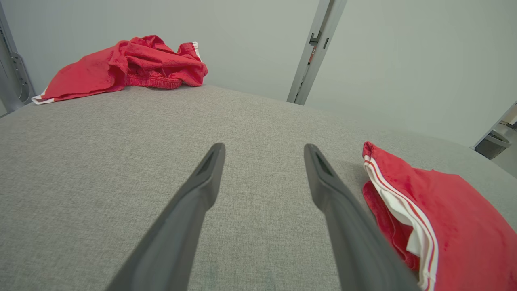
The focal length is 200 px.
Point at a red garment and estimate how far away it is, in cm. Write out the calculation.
Pixel: (139, 63)
Endpoints: (115, 45), (120, 90)
Size in the image = sqrt((120 - 115)**2 + (90 - 45)**2) = 45 px
Actual size ~ 7.8 cm
Depth = focal length * actual size / size in the image = 200 * 7.8 / 45 = 34.7 cm
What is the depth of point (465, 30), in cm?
63.8
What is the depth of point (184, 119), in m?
0.296
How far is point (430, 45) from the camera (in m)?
0.667
